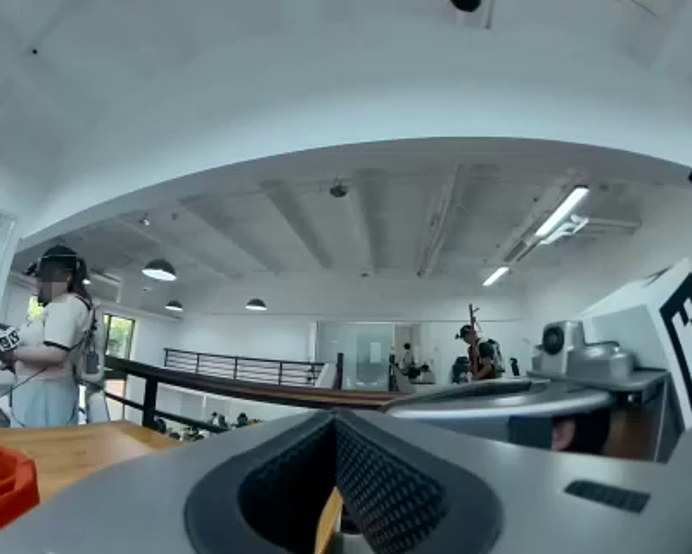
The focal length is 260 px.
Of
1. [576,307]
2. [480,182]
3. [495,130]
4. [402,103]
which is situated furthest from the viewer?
[576,307]

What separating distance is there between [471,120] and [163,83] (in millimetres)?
2857

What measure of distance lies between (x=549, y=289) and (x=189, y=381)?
678.1cm

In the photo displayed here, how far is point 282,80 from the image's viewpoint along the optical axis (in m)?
1.530

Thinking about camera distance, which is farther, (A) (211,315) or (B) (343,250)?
(A) (211,315)

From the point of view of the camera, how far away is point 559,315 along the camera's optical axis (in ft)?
15.590

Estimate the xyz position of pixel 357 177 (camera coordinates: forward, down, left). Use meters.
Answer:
(3.406, -1.348, -0.157)

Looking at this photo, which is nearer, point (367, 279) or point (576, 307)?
point (576, 307)

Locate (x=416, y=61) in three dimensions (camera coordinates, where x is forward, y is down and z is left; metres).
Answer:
(1.342, -1.344, -0.446)

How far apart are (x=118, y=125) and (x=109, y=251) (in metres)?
4.285

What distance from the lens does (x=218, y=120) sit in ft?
5.002

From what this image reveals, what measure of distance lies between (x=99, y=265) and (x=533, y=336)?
412.79 inches

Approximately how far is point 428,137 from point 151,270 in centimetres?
396.3

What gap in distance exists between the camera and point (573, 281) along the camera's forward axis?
450.2cm

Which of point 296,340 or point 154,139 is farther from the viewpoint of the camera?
point 296,340

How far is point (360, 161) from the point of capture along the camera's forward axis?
1341mm

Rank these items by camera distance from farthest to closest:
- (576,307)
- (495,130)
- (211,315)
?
(211,315), (576,307), (495,130)

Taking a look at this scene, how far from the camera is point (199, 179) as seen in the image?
1.439m

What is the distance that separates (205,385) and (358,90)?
1.753 meters

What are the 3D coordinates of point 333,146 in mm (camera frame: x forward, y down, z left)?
(1240, -662, 61)

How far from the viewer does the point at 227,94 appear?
1.617 m

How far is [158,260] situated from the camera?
3412 mm

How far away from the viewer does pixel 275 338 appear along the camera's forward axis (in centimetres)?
611.1
